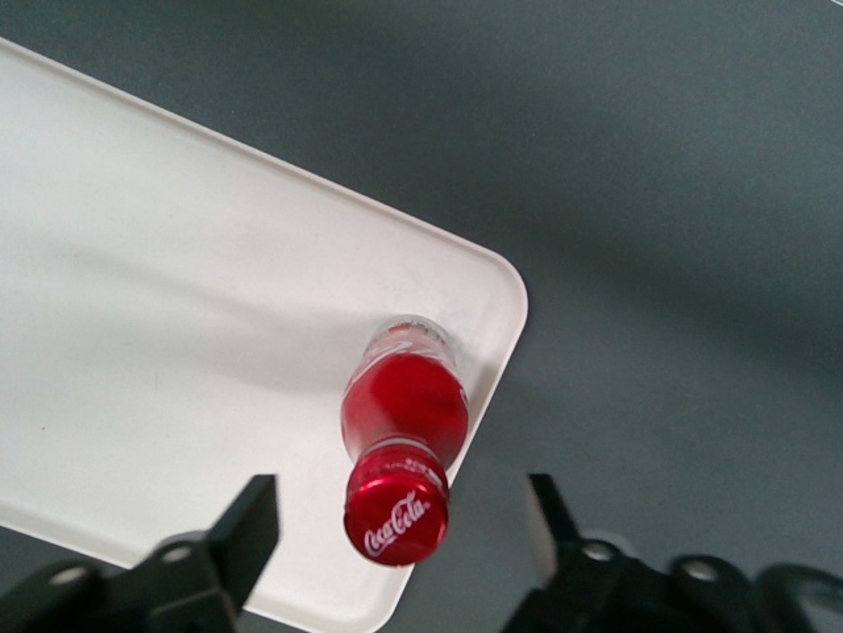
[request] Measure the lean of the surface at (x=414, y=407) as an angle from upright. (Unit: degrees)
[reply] About 33 degrees
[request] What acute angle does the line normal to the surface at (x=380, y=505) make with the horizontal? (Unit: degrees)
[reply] About 86 degrees
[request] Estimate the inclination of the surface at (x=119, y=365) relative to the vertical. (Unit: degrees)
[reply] About 90 degrees
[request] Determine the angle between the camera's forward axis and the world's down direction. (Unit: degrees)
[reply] About 8 degrees
